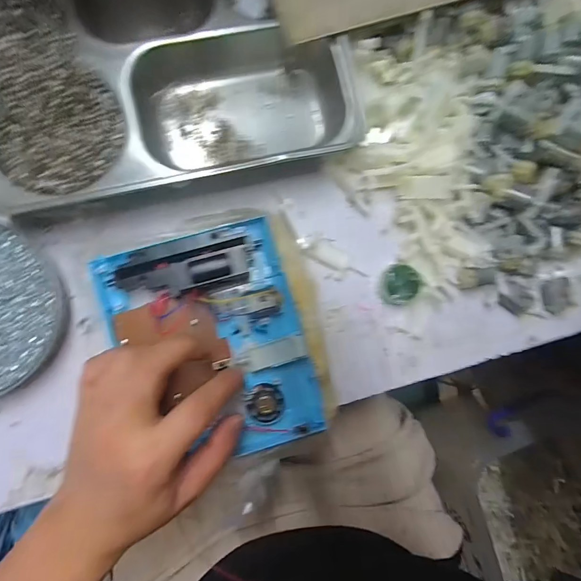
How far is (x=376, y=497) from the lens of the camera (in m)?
0.35

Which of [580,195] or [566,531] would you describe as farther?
[566,531]

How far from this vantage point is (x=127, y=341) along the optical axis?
255 millimetres

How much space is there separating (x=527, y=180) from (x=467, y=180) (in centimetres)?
4.8

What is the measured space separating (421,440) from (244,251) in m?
0.33

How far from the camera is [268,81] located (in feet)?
1.05

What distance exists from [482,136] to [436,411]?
69.7 centimetres

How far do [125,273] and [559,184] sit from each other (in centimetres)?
33.4

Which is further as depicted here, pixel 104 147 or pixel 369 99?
pixel 369 99

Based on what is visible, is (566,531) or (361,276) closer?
(361,276)

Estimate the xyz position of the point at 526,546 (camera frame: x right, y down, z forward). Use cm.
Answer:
(52.5, 57.3, 82.4)

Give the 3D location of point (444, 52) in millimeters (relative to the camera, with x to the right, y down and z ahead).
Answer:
(132, -205, 328)

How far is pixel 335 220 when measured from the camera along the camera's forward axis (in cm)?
32.3

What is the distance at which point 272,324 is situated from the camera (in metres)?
0.27

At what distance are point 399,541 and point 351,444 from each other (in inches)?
3.58

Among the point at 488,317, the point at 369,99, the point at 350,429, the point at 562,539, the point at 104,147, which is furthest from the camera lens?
the point at 562,539

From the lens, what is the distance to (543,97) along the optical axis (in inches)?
12.47

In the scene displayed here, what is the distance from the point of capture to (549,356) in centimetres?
70.3

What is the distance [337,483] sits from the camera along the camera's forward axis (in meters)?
0.34

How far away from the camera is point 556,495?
825mm

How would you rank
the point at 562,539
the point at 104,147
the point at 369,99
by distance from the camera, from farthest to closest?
1. the point at 562,539
2. the point at 369,99
3. the point at 104,147

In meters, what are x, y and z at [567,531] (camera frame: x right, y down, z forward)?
(0.604, 0.528, 0.814)

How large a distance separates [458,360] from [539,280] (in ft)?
0.34
